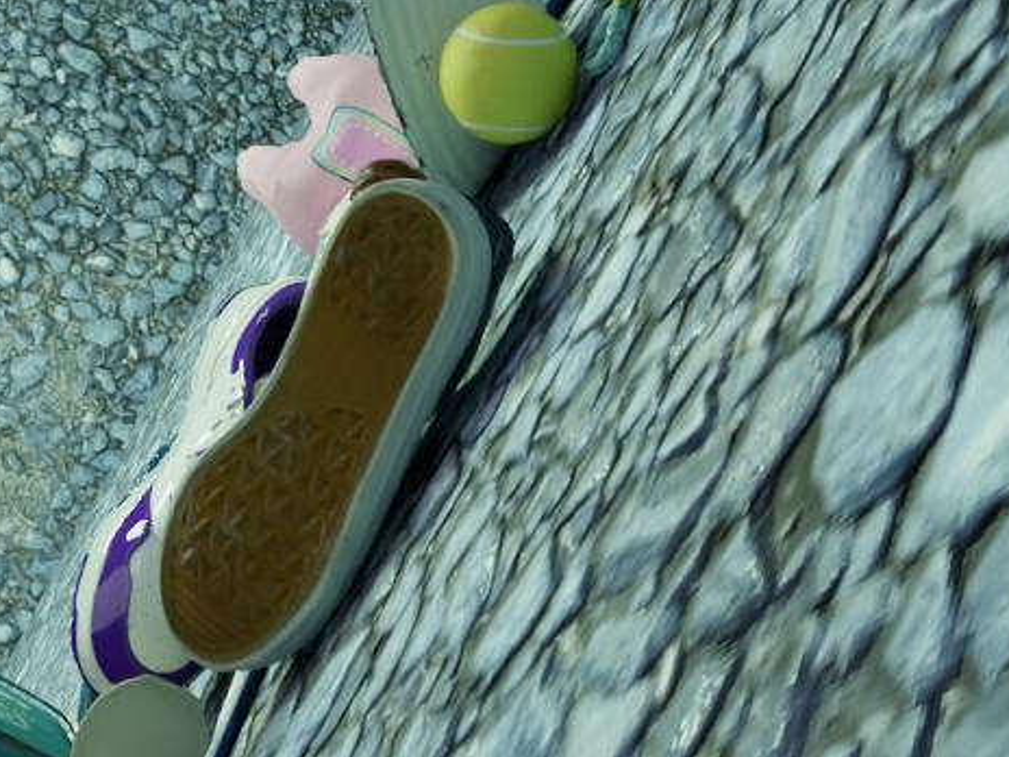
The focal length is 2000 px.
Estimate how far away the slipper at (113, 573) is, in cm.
125.7
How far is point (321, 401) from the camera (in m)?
0.78
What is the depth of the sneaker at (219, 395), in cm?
99.5
